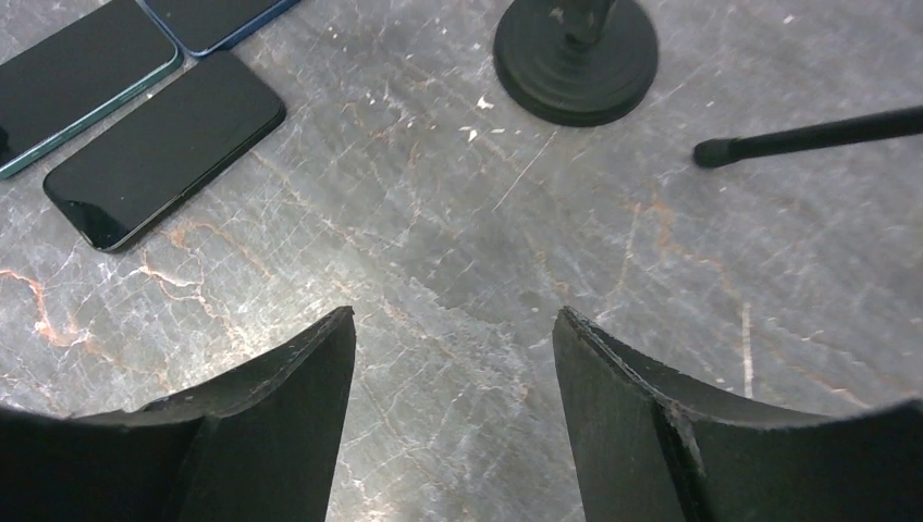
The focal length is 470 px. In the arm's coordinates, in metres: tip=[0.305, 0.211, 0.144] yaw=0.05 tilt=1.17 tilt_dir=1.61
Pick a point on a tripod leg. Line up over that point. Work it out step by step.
Tripod leg: pixel (895, 124)
Where the gripper would land: (449, 354)
Offset right in the picture ≈ 0.200 m
Offset up in the picture ≈ 0.095 m
Picture right, in the arm's axes = (cos(yaw), sin(yaw)) = (cos(0.05), sin(0.05)) = (0.999, 0.050)
Picture up, in the arm's axes = (-sin(yaw), cos(yaw)) = (-0.050, 0.999)
Move = offset right * picture right + offset up * picture up = 0.200 * (0.999, 0.050) + 0.095 * (-0.050, 0.999) = (0.195, 0.105) m
Goal = tip + move = (0.305, 0.211) + (0.195, 0.105) = (0.500, 0.316) m
Distance to move = sqrt(0.195^2 + 0.105^2) = 0.221 m
Lined up before moving (within 0.02 m)? 0.221 >= 0.02, so no
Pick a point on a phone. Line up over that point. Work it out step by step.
Phone: pixel (155, 158)
Where the gripper would land: (449, 354)
Offset right in the picture ≈ -0.190 m
Offset up in the picture ≈ 0.122 m
Picture right, in the arm's axes = (cos(yaw), sin(yaw)) = (cos(0.05), sin(0.05)) = (0.999, 0.050)
Picture up, in the arm's axes = (-sin(yaw), cos(yaw)) = (-0.050, 0.999)
Move = offset right * picture right + offset up * picture up = -0.190 * (0.999, 0.050) + 0.122 * (-0.050, 0.999) = (-0.196, 0.112) m
Goal = tip + move = (0.305, 0.211) + (-0.196, 0.112) = (0.109, 0.323) m
Distance to move = sqrt((-0.196)^2 + 0.112^2) = 0.226 m
Lined up before moving (within 0.02 m)? 0.226 >= 0.02, so no
